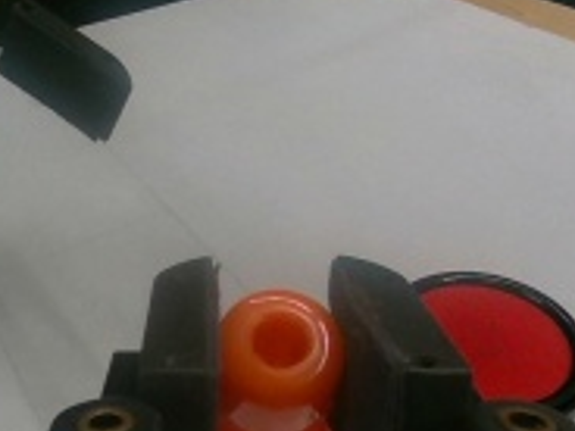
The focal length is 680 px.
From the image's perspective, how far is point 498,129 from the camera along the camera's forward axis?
0.369 metres

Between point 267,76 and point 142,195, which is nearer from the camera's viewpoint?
point 142,195

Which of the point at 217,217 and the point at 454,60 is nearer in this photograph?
the point at 217,217

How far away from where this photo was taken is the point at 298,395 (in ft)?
0.298

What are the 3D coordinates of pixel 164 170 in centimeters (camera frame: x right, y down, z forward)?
(-6.2, -2.2, 33.9)

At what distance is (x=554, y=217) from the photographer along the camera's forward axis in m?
0.305

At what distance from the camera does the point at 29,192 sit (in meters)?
0.323

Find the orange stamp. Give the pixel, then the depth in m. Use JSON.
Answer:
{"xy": [276, 388], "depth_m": 0.090}

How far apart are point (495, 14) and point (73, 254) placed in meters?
0.391

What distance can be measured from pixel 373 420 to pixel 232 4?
0.479m

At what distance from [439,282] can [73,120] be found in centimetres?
13.9

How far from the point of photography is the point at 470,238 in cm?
29.3

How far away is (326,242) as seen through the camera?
29.2 centimetres

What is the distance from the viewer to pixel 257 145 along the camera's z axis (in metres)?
0.359

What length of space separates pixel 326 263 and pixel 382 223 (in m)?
0.037

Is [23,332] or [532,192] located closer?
[23,332]

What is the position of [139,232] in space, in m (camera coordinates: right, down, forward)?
(-0.066, 0.008, 0.297)

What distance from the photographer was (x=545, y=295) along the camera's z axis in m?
0.244
